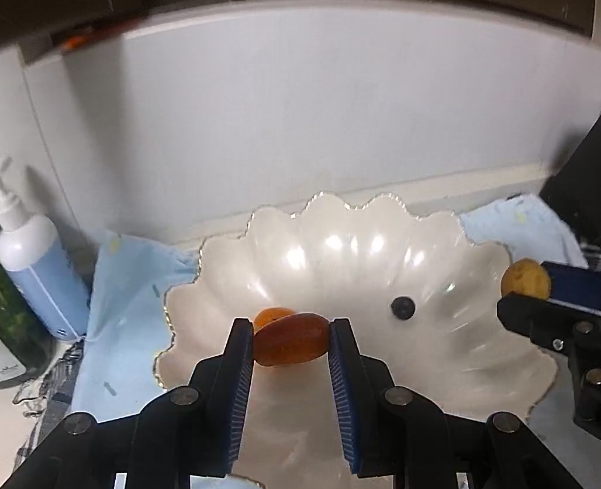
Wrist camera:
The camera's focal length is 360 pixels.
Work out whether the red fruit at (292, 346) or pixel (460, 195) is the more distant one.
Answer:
pixel (460, 195)
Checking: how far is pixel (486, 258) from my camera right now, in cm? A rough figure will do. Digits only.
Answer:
29
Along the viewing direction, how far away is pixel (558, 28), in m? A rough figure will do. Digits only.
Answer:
0.35
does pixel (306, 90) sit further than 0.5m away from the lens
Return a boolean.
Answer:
False
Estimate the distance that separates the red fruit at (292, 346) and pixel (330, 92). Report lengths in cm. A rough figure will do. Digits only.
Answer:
25
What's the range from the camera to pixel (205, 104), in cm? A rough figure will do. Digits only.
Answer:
27
